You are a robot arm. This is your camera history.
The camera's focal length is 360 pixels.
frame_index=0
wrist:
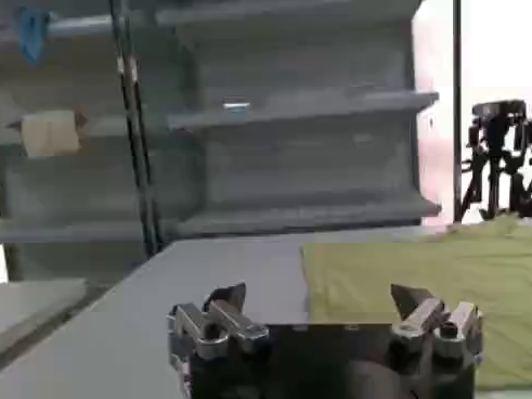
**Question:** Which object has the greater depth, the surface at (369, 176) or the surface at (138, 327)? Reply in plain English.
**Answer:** That would be the surface at (369, 176).

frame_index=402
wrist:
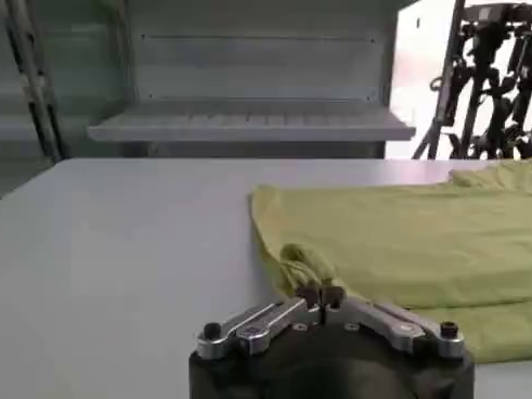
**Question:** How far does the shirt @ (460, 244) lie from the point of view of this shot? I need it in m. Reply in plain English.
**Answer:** 0.34 metres or so.

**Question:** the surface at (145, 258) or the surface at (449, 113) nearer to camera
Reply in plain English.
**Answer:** The surface at (145, 258) sits closer.

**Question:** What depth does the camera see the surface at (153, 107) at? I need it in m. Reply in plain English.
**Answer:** It's roughly 1.22 metres from the lens.

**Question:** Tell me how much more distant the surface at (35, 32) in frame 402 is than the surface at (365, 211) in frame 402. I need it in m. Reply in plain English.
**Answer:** I'd say 0.43 metres.

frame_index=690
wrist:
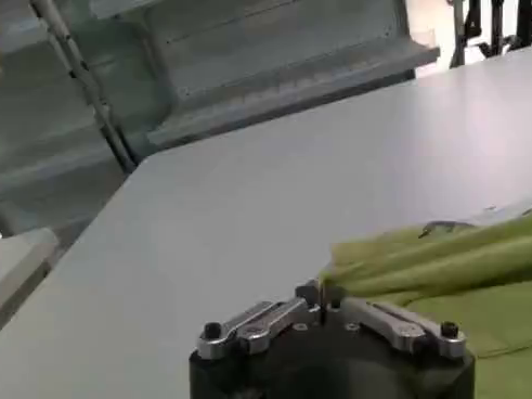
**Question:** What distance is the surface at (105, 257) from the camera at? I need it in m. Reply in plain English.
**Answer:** Looks like 0.42 metres.

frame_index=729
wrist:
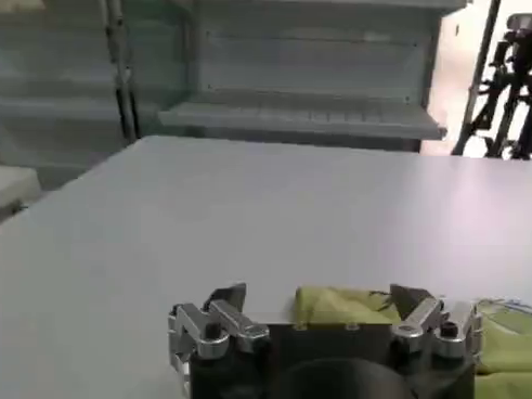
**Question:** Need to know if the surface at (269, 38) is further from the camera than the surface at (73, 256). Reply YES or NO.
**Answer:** YES.

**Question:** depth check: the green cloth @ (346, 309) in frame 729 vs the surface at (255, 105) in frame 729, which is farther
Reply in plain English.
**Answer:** That's the surface at (255, 105) in frame 729.

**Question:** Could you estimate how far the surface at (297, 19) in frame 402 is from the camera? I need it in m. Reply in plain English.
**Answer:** 1.21 metres from the camera.

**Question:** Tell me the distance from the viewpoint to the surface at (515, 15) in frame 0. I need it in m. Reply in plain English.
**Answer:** The camera is 1.51 metres from the surface at (515, 15) in frame 0.

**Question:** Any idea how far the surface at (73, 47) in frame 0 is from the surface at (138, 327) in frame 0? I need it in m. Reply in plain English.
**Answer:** ~1.32 metres

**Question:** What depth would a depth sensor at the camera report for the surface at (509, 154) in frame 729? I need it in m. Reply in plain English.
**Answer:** 1.09 metres or so.

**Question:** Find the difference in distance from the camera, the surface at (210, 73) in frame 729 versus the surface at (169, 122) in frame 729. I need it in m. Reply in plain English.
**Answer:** Something like 0.26 metres.

